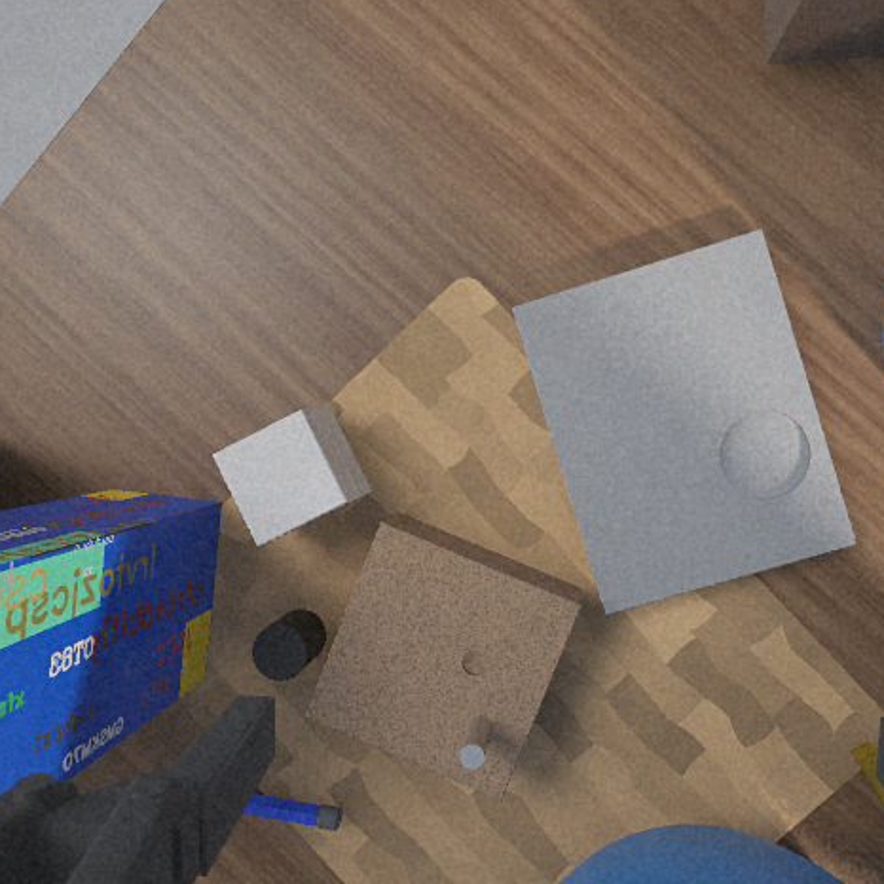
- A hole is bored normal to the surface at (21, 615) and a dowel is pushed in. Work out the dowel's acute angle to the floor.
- 0°
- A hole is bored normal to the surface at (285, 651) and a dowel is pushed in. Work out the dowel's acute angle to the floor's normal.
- 0°
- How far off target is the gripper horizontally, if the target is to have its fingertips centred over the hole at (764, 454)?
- 3 in
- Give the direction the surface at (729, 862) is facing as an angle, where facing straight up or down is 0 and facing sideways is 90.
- 78°
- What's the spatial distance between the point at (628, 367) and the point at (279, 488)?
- 6 in
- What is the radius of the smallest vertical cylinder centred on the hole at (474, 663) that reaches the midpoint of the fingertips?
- 3 in
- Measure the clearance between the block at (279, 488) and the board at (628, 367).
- 3 in
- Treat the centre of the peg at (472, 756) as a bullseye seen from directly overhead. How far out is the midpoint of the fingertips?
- 4 in
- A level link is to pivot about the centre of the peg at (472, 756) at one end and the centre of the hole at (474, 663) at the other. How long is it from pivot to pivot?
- 1 in
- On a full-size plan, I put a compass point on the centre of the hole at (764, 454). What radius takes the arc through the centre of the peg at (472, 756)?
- 7 in
